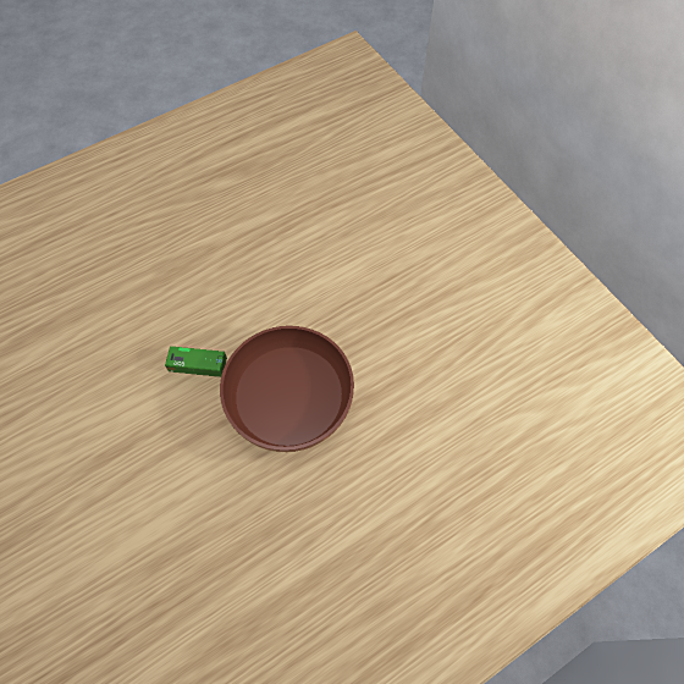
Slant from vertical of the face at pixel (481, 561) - 90°
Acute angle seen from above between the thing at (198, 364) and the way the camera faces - 84°
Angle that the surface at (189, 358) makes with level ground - 0°
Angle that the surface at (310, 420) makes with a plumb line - 90°
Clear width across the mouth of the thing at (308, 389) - 11.0 cm
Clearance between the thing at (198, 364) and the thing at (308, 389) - 0.9 cm
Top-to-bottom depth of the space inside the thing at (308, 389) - 2.2 cm
